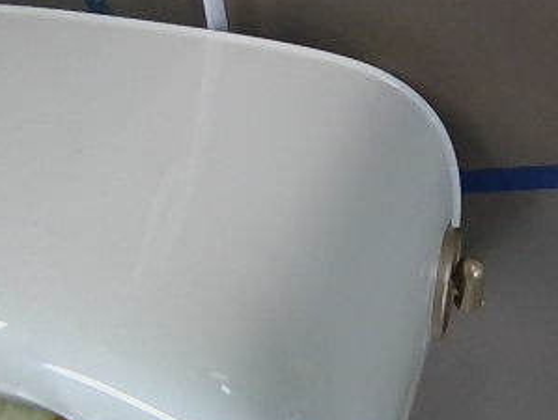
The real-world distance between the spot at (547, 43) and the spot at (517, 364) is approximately 14.6 cm.
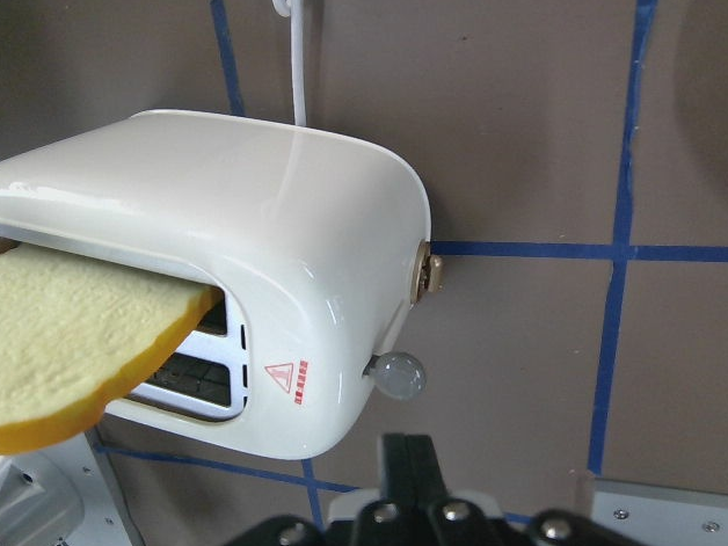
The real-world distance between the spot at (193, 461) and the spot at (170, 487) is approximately 6.2 cm.
